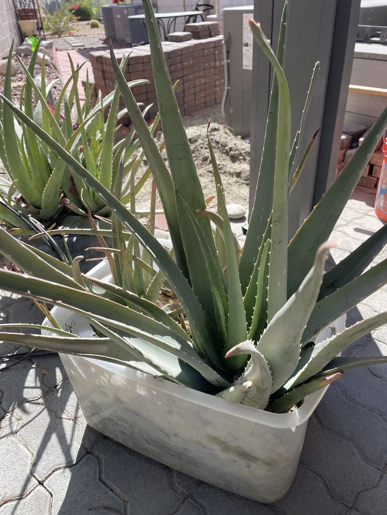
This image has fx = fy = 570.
> The stacked brick seen at 181,68 closer than 8 meters to the lens?
Yes
> The gray utility box seen at 238,68 closer than 6.3 meters to the lens?
Yes
> The surface at 17,397 closer than 5 meters to the lens?
Yes
> The surface at 304,50 closer than 3.5 meters to the lens?
Yes
> The surface at 354,110 closer than 5.4 meters to the lens?
Yes
> The surface at 189,177 closer than 4 meters to the lens?
Yes
> Quick check: how far is the surface at 354,110 from the stacked brick seen at 181,68, in metres?
1.54
